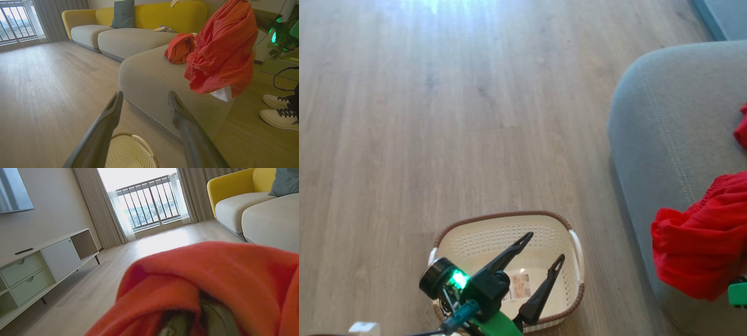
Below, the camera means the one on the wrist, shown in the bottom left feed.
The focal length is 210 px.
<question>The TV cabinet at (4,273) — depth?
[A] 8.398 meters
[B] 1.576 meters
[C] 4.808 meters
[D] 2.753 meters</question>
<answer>[B]</answer>
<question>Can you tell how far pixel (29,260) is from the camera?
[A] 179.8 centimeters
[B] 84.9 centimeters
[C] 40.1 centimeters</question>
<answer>[A]</answer>
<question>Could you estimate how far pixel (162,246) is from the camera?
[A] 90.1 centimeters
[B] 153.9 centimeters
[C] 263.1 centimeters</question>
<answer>[C]</answer>
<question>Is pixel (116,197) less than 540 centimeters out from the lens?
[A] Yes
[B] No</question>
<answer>[A]</answer>
